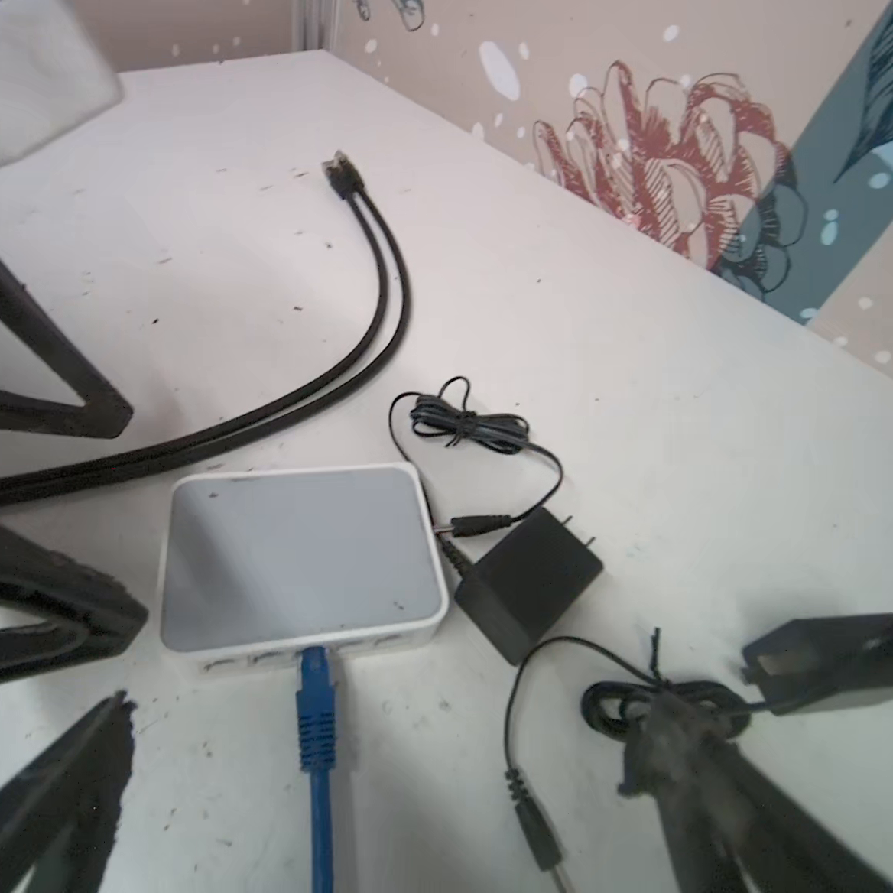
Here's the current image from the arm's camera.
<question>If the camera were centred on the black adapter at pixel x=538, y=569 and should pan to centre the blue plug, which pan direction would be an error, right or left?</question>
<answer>right</answer>
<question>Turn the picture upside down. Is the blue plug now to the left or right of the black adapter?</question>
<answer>right</answer>
